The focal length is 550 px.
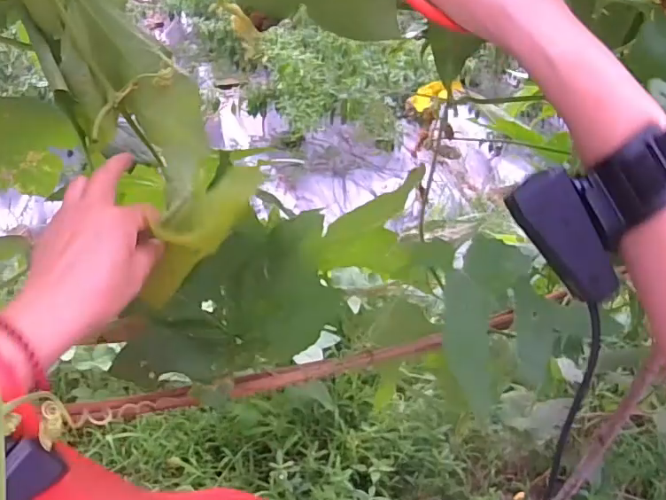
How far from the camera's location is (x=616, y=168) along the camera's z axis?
22.7cm

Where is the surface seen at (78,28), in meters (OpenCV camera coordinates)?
(-0.190, -0.173, 0.363)

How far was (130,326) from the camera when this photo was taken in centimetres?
48.1

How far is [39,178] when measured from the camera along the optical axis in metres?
0.617

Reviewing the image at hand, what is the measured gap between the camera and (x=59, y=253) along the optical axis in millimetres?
295

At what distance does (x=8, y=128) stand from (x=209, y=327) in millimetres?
310

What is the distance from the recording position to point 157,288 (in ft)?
1.281

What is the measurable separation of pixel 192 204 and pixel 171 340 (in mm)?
164

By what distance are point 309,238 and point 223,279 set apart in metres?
0.097

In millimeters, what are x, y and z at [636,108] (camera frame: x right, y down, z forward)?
(142, -62, 217)

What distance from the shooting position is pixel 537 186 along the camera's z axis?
0.248 metres

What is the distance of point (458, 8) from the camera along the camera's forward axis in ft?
0.821

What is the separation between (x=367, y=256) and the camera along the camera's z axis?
0.620 meters

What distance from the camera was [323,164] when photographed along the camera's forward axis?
284.8 centimetres

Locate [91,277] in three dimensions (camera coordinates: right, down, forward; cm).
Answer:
(-13.7, 1.6, 29.0)
